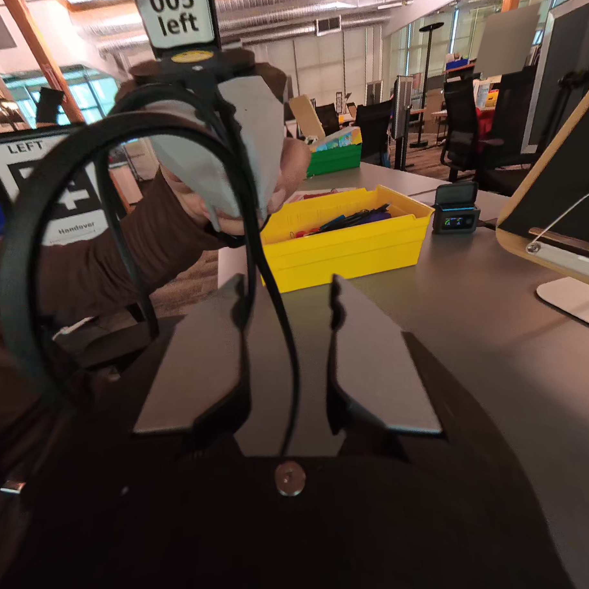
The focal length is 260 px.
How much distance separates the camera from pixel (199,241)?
286 millimeters
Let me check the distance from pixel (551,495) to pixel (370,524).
259 millimeters
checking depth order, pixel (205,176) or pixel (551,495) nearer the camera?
Pixel (205,176)
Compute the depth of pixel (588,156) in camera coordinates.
292 millimeters
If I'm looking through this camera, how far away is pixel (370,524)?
43 millimeters
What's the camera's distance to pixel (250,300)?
140 millimeters
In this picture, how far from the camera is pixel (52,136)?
642 millimeters
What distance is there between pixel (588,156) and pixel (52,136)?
1018 millimeters
